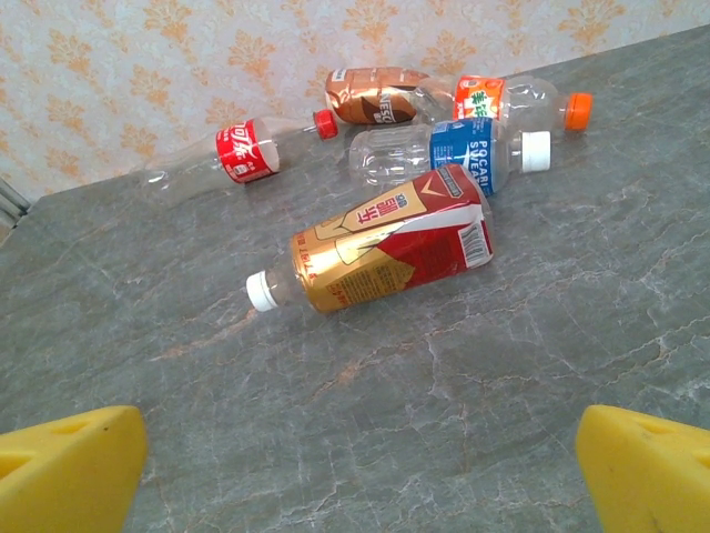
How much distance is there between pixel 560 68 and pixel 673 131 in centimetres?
15.3

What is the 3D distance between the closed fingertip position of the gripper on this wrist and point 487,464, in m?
0.183

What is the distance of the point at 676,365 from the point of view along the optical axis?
243mm

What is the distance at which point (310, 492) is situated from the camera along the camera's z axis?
263mm

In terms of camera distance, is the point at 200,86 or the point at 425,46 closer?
the point at 425,46

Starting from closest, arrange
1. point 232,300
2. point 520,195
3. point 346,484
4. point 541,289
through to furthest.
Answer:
point 346,484
point 541,289
point 520,195
point 232,300

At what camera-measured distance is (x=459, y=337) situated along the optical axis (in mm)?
298

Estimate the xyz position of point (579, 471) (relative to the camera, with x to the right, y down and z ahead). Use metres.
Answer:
(0.116, 0.110, 0.226)

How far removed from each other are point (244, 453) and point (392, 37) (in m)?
0.427

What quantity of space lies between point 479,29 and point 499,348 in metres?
0.348

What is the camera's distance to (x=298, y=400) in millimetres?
305

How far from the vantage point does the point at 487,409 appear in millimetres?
261

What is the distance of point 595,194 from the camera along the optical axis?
338 millimetres

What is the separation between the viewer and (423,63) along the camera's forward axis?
485mm

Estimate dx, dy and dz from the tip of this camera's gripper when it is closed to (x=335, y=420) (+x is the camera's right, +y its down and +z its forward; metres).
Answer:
(-0.016, 0.069, 0.194)

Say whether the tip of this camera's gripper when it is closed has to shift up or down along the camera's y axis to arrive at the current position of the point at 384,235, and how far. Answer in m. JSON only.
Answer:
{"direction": "up", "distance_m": 0.053}

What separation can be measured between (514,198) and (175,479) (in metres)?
0.334

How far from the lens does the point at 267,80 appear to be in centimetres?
51.6

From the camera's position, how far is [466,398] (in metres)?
0.270

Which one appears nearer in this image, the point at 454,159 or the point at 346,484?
the point at 346,484

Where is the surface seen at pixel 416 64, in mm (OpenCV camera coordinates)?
(64, -223, 487)

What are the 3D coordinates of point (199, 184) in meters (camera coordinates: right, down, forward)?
(-0.186, -0.090, 0.501)

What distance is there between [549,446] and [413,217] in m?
0.158

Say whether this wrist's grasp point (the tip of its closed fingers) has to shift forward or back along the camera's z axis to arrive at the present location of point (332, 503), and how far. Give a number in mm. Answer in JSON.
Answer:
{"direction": "forward", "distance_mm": 162}

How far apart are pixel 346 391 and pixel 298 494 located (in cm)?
7.0

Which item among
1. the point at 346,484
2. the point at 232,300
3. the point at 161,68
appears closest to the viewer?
the point at 346,484

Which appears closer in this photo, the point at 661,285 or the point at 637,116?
the point at 661,285
